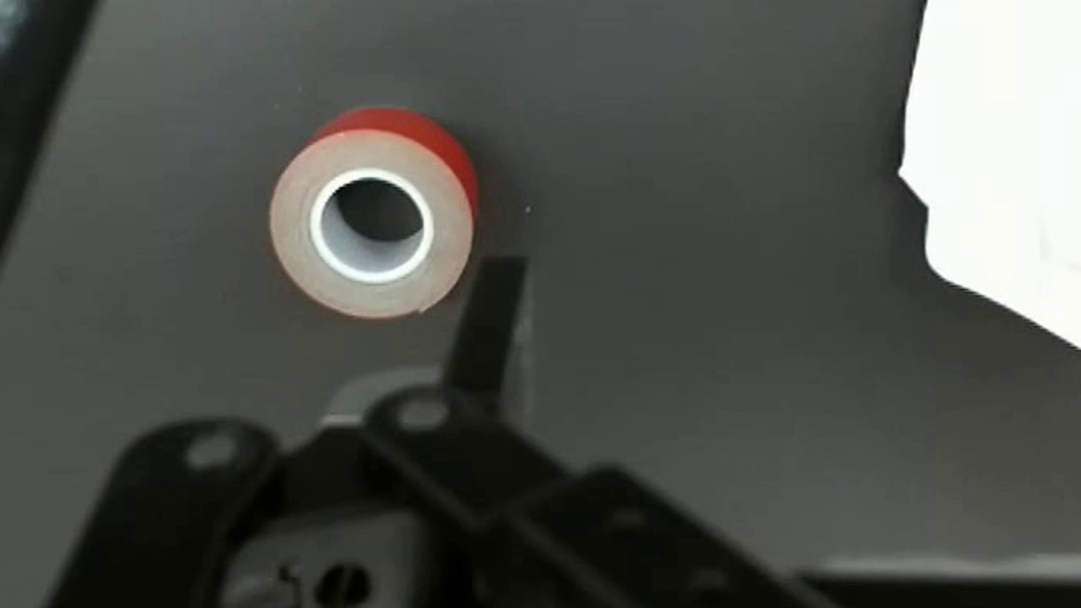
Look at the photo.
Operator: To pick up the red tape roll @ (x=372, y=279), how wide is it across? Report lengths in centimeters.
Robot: 5.3 cm.
